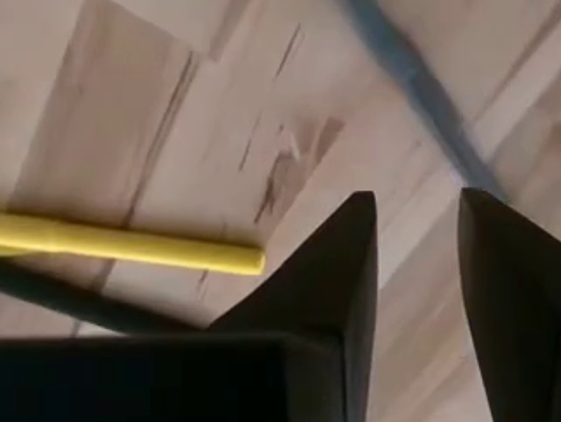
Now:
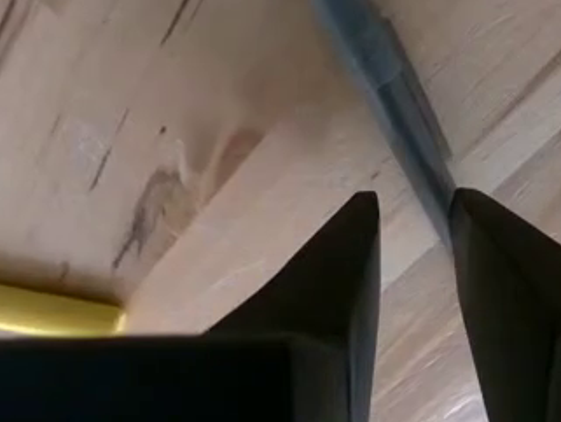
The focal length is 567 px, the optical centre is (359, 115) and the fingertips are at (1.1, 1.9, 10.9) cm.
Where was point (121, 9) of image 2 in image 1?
[252, 55]
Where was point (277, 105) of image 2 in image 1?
[351, 104]
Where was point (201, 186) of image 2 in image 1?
[308, 162]
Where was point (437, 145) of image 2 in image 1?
[456, 118]
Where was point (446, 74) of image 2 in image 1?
[455, 71]
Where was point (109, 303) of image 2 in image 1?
[254, 247]
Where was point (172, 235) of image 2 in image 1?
[291, 197]
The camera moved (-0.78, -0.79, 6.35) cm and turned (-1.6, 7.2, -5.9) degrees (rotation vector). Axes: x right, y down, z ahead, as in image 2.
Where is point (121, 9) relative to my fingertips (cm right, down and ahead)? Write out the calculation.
Same point in image 1: (252, 55)
Lens distortion: small
With the camera's turn undone = (252, 55) rotated by (1.6, -7.2, 5.9) degrees = (184, 22)
Parallax in x = 184 − 121 = 63 px
Pixels from centre = 184 − 359 = -175 px
Depth = (focal length × move right − pixels from centre × move ahead) / parallax = (567 × (-0.78) − (-175) × 6.35) / 63 = (-442.26 − (-1111.25)) / 63 = 668.99 / 63 = 10.6 cm
Right of the camera = (x − centre x) × depth / focal length = (121 − 359) × 10.6 / 567 = -4.4 cm
Down from the camera = (y − centre y) × depth / focal length = (9 − 115) × 10.6 / 567 = -2.0 cm
From the fingertips = (right, down, depth) − fingertips = (-4.4, -2.0, 10.6) − (1.1, 1.9, 10.9) = (-5.5, -3.9, -0.3) cm
Between the fingers? no
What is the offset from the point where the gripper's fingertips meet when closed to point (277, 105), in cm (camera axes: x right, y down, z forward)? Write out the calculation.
Same point in image 1: (351, 104)
Lens distortion: small
With the camera's turn undone = (351, 104) rotated by (1.6, -7.2, 5.9) degrees = (281, 84)
Parallax in y = 84 − 105 = -21 px
Pixels from centre = 84 − 115 = -31 px
Depth = (focal length × move down − pixels from centre × move ahead) / parallax = (567 × (-0.79) − (-31) × 6.35) / (-21) = (-447.93 − (-196.85)) / (-21) = -251.08 / (-21) = 12.0 cm
Right of the camera = (x − centre x) × depth / focal length = (277 − 359) × 12.0 / 567 = -1.7 cm
Down from the camera = (y − centre y) × depth / focal length = (105 − 115) × 12.0 / 567 = -0.2 cm
From the fingertips = (right, down, depth) − fingertips = (-1.7, -0.2, 12.0) − (1.1, 1.9, 10.9) = (-2.8, -2.1, 1.1) cm
Between the fingers? no
